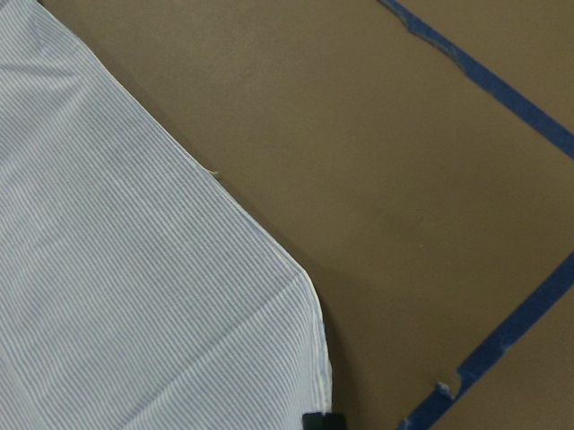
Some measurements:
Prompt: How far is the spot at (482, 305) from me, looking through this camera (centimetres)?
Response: Roughly 19.9 centimetres from the viewpoint.

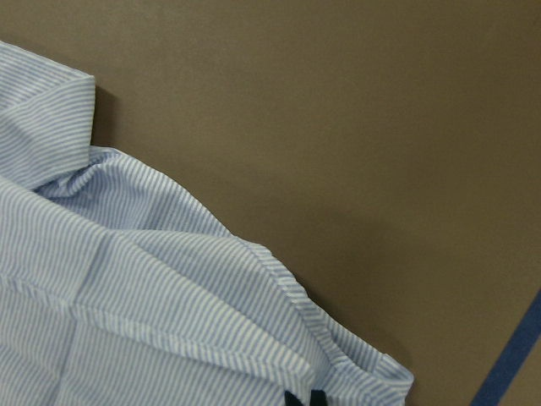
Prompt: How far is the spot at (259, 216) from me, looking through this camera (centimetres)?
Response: Roughly 19.2 centimetres from the viewpoint.

